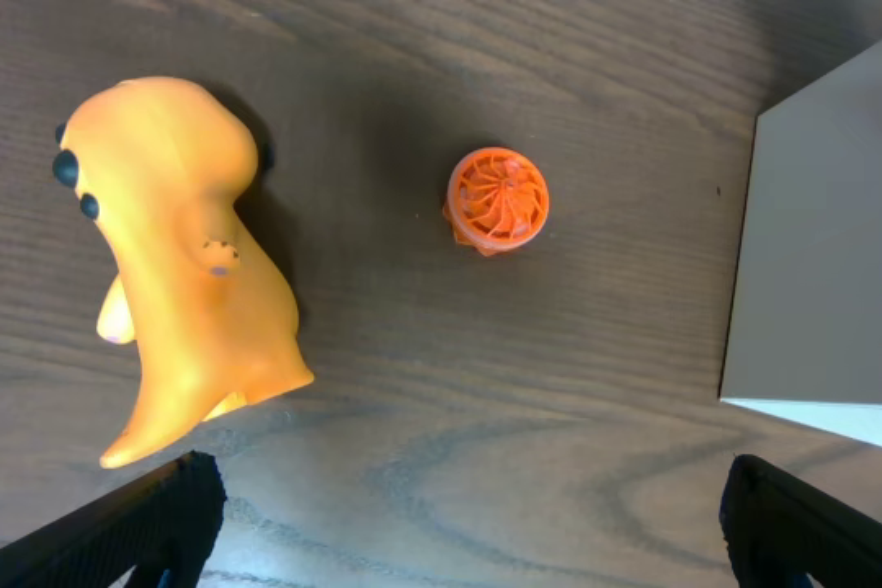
With respect to the fingers, the orange toy at (157, 157) is located on the left.
In end-effector coordinates, the vertical delta from the gripper's pointing axis to the orange toy at (157, 157) is 32mm up.
To be level with the orange toy at (157, 157), the gripper must still advance 125mm.
